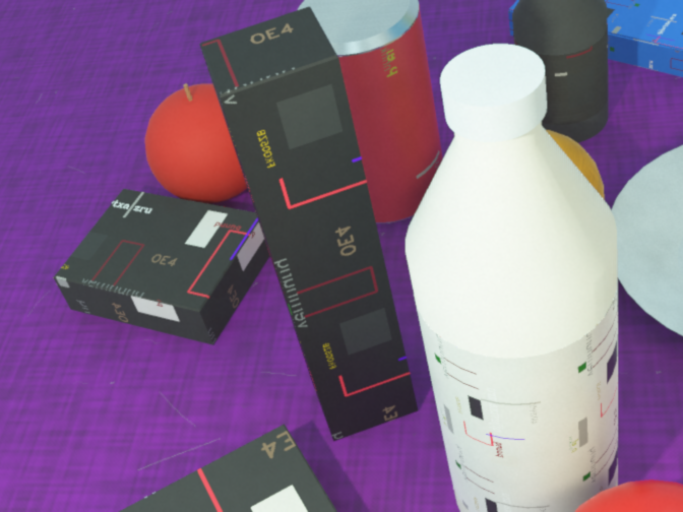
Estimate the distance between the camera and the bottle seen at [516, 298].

32.9 cm.

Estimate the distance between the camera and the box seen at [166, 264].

56.1 cm.

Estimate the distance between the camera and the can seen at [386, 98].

52.8 cm.

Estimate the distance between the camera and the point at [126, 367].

55.3 cm.

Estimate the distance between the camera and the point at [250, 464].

46.1 cm.

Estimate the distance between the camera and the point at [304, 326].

43.8 cm.

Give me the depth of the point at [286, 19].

37.8 cm.

